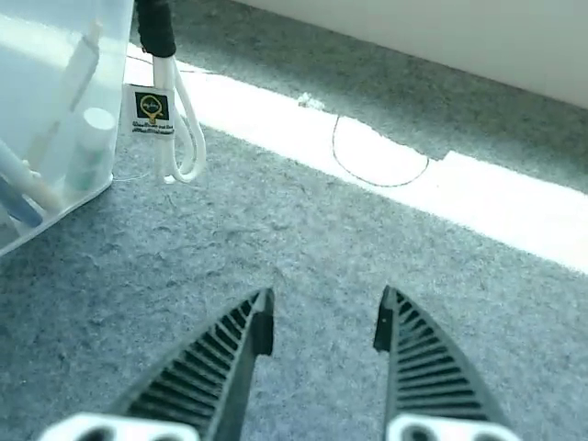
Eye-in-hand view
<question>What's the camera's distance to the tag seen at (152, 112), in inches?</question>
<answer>Its depth is about 9.1 inches.</answer>
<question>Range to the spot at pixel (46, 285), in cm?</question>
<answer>The spot at pixel (46, 285) sits about 30.2 centimeters away.</answer>
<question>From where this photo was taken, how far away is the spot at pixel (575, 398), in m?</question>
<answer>0.291 meters.</answer>
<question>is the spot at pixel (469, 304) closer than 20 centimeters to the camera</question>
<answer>No</answer>
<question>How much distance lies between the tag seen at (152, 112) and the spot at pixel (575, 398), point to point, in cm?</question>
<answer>33.7 centimeters</answer>
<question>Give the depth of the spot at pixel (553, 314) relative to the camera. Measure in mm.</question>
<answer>324 millimeters or so.</answer>
